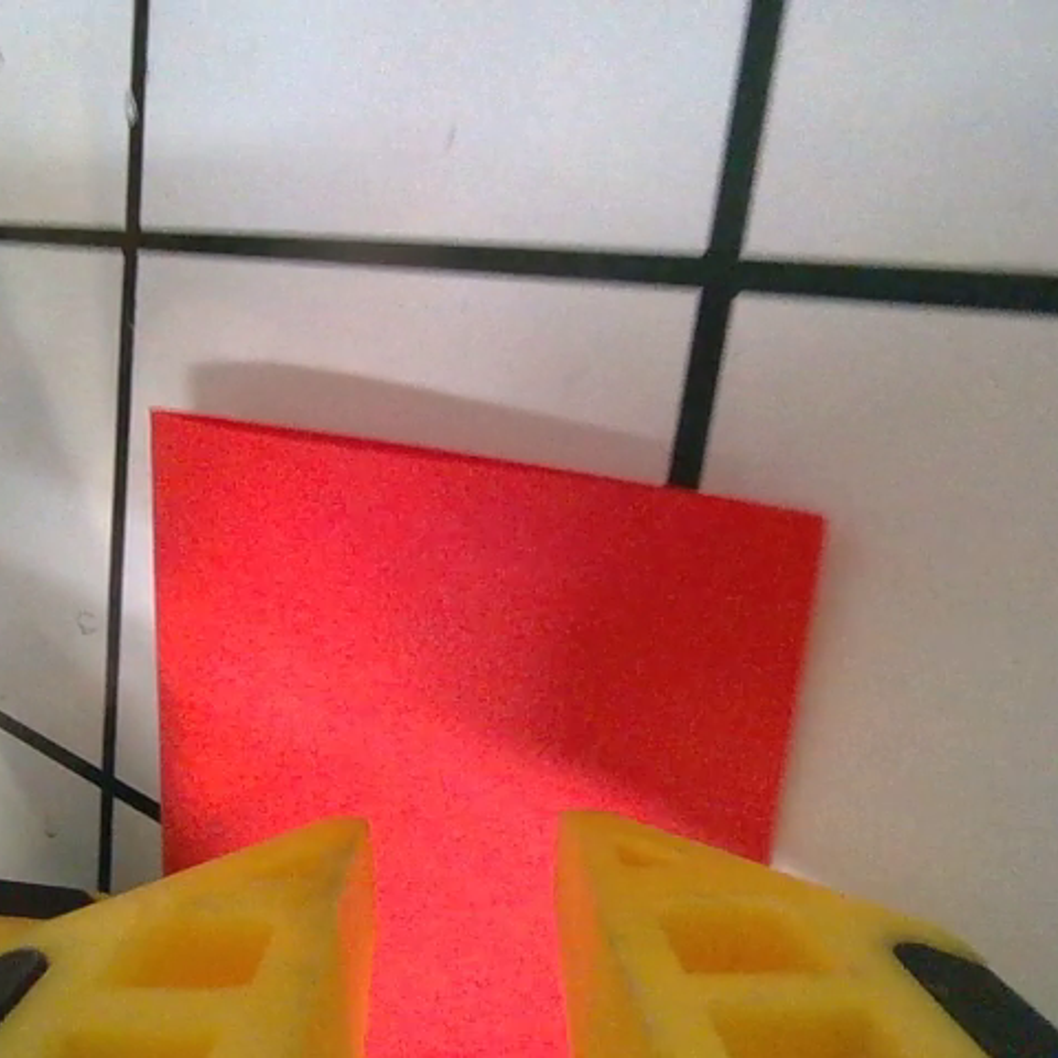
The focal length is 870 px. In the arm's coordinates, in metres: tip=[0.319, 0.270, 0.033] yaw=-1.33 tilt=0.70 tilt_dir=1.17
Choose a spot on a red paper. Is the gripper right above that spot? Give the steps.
Red paper: pixel (446, 649)
Where the gripper would land: (555, 796)
Gap right in the image ≈ -0.015 m
Gap up in the image ≈ 0.017 m
Image right, in the arm's axes = (cos(yaw), sin(yaw)) = (cos(-1.33), sin(-1.33)) = (0.238, -0.971)
Image up, in the arm's axes = (-sin(yaw), cos(yaw)) = (0.971, 0.238)
Move = gap right × image right + gap up × image up = -0.015 × (0.238, -0.971) + 0.017 × (0.971, 0.238) = (0.013, 0.019) m
Target = tip + move = (0.319, 0.270) + (0.013, 0.019) = (0.332, 0.289) m
Distance to move = √(0.013² + 0.019²) = 0.023 m
Lined up (within 0.02 m)? 0.023 ≥ 0.02, so no
